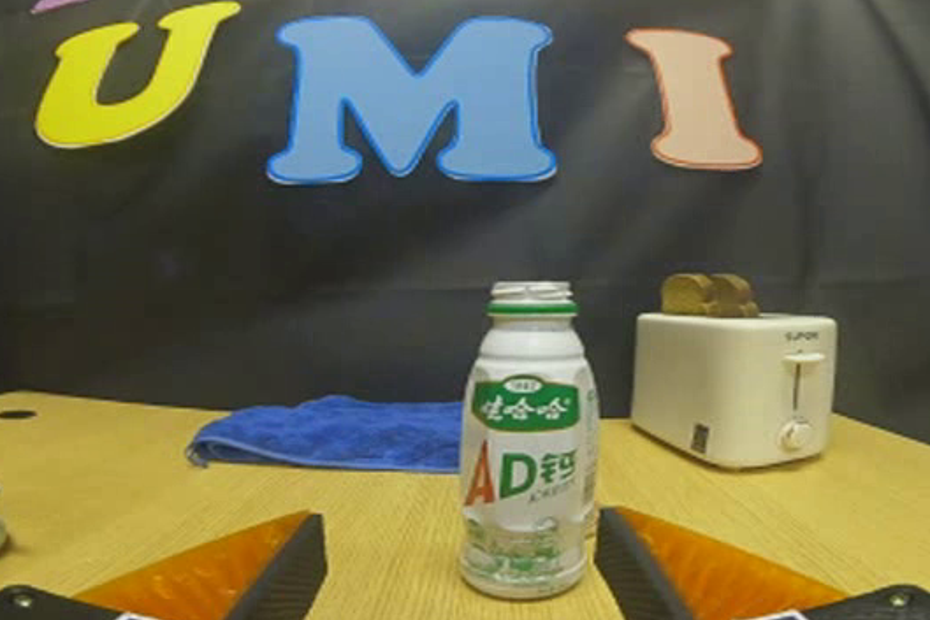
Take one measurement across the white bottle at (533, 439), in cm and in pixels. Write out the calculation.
True span ≈ 6.3 cm
Opposite edges: (463, 438), (599, 441)
Span in the image = √((599 − 463)² + (441 − 438)²) = 136 px
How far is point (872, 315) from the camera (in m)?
0.593
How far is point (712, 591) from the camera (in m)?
0.091
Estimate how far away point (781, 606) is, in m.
0.077
